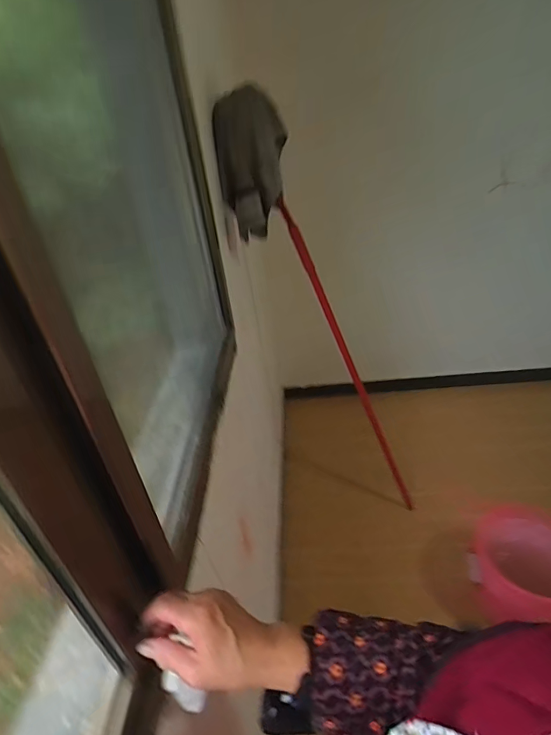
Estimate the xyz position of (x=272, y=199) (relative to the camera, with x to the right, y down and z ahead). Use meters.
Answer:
(-0.007, -0.414, 1.043)

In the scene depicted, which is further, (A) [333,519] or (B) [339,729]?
(A) [333,519]

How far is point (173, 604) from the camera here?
1.333ft

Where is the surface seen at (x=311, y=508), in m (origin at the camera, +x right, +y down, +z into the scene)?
(0.153, 0.594, 1.782)

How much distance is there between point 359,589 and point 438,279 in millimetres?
1229

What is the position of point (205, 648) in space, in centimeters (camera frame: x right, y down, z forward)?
(-6.5, 26.1, 39.3)

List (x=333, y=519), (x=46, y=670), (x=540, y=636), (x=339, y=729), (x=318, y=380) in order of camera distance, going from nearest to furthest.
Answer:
(x=540, y=636)
(x=339, y=729)
(x=46, y=670)
(x=333, y=519)
(x=318, y=380)

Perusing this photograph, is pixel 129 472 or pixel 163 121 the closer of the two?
pixel 129 472

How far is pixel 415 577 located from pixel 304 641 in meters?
1.335

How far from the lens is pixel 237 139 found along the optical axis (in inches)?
37.69

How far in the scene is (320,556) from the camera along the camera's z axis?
5.631 ft

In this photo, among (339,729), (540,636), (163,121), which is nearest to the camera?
(540,636)

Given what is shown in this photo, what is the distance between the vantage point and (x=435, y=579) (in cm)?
150.3

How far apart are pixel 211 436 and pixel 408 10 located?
2.371 ft

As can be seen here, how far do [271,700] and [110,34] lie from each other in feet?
3.342

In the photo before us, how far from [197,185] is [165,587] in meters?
0.692

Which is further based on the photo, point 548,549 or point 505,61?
point 548,549

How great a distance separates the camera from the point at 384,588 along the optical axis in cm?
160.9

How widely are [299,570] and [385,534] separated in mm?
386

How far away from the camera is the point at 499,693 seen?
0.205 m

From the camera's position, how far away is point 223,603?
417 millimetres

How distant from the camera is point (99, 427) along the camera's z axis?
36.0cm

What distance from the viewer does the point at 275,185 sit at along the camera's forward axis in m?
1.029
